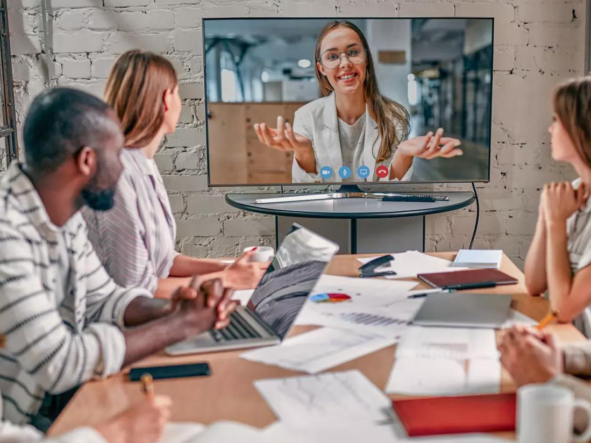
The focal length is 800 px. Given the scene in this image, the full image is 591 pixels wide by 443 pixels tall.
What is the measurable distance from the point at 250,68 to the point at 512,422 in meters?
2.48

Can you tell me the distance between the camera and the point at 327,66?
3.36 m

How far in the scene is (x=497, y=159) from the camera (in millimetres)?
3637

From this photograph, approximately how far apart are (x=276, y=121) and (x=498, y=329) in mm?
2013

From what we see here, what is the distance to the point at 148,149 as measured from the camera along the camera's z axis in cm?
221

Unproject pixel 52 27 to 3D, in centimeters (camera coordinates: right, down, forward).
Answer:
(-105, -84, 357)

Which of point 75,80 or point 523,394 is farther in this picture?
point 75,80

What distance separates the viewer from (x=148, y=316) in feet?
5.62

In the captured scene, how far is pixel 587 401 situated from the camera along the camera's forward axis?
3.55 ft

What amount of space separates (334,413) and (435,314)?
1.75 feet

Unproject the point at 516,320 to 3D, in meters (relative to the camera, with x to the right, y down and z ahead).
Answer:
(0.46, 0.21, 1.65)

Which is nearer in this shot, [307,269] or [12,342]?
[12,342]

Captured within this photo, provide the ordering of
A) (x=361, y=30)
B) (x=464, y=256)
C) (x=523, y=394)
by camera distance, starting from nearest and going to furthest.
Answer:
(x=523, y=394) < (x=464, y=256) < (x=361, y=30)

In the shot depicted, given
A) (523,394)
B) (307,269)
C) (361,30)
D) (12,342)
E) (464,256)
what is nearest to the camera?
(523,394)

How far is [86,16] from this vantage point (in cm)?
355

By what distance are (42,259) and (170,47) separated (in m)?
2.23

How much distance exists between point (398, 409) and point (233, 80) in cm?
240

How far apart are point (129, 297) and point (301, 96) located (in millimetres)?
1801

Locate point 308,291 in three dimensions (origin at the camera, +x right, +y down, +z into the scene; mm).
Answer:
(29, 148, 1690)

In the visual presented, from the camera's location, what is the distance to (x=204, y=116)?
363 cm

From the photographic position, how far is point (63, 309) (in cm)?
158

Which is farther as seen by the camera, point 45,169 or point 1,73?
point 1,73

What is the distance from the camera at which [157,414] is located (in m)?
1.13
